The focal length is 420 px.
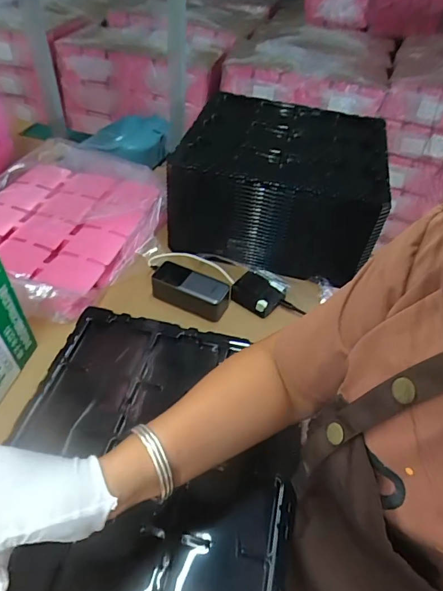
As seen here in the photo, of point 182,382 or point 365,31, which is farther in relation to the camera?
point 365,31

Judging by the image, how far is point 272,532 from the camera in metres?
0.44

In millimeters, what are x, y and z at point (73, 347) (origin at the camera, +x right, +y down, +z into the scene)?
(-204, 72, 573)

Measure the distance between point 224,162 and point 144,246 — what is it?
0.21 meters

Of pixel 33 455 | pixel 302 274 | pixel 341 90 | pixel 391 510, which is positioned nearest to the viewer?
pixel 391 510

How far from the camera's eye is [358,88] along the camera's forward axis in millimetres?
1683

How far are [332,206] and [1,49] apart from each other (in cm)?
175.2

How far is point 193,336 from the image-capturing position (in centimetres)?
60.6

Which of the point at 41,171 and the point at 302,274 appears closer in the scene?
the point at 302,274

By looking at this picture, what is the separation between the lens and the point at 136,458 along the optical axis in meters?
0.33

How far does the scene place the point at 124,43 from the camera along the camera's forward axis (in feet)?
6.62

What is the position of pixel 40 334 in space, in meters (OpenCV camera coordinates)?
(-0.289, 0.062, 0.663)

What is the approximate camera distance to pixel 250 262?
0.79 metres

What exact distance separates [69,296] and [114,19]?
191.5cm

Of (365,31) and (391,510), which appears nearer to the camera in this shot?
(391,510)

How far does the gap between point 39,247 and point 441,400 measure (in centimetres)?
68.3

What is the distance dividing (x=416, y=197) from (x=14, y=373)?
1743mm

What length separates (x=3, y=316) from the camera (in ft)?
1.83

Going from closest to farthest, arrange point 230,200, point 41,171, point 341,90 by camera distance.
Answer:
point 230,200 → point 41,171 → point 341,90

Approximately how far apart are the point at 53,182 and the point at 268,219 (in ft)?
1.54

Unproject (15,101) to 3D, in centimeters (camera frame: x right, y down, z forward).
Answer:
(-87.5, -82.1, 178.1)

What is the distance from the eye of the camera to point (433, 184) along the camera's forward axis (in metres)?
1.76

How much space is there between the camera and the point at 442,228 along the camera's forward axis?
0.29 m
